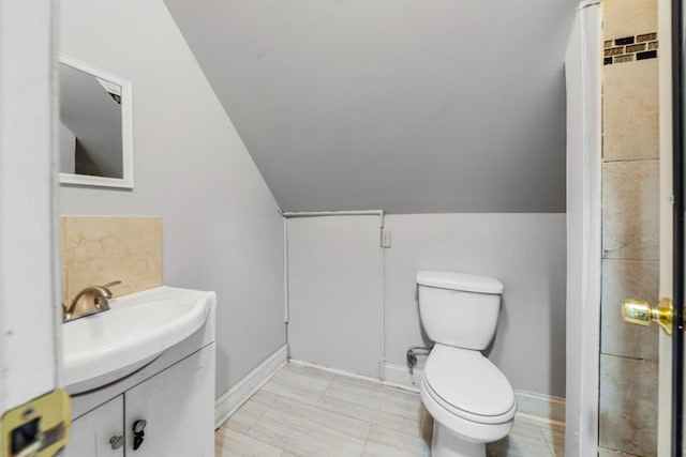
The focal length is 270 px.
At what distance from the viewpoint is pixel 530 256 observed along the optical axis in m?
1.49

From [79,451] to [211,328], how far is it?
43 centimetres

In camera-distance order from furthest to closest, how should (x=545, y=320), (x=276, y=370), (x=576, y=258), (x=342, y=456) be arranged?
(x=276, y=370), (x=545, y=320), (x=342, y=456), (x=576, y=258)

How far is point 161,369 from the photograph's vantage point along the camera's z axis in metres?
0.87

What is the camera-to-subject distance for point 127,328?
2.92ft

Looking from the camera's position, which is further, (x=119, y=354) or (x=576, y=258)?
(x=576, y=258)

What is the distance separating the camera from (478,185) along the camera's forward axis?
1.45 metres

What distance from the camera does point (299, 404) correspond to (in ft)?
5.21

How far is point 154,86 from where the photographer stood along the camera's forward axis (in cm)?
114

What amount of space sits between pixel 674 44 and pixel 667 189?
0.26 meters

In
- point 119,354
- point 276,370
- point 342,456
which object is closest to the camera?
point 119,354

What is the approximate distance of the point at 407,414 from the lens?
4.95 feet

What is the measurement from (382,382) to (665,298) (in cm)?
159

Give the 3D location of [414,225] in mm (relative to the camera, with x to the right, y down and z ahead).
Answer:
(446, -20, 1713)

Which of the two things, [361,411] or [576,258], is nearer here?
[576,258]

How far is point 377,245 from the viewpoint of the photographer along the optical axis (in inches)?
69.9

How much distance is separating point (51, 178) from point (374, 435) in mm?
1622

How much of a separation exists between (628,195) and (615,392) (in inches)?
23.6

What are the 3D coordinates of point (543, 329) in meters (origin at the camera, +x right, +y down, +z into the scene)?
(1.09, 0.55, 1.49)

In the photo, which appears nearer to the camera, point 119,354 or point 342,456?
point 119,354

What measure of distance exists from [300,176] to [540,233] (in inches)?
54.3

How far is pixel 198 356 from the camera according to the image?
3.22ft

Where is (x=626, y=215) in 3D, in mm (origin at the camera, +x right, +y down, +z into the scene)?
(844, -38, 814)
